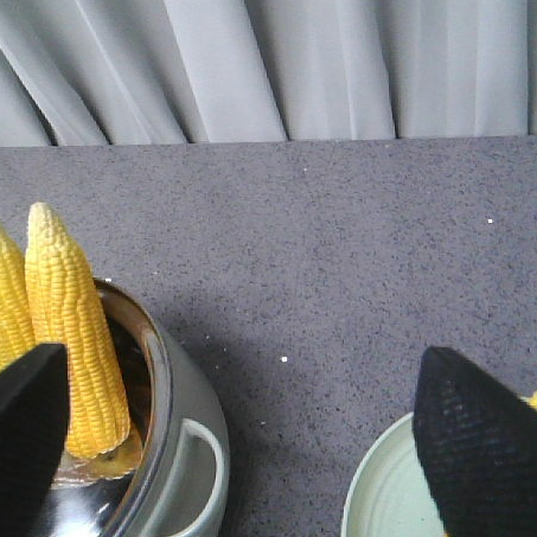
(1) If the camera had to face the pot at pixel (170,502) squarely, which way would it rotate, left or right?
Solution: Left.
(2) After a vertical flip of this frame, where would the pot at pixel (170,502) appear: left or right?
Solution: Left.
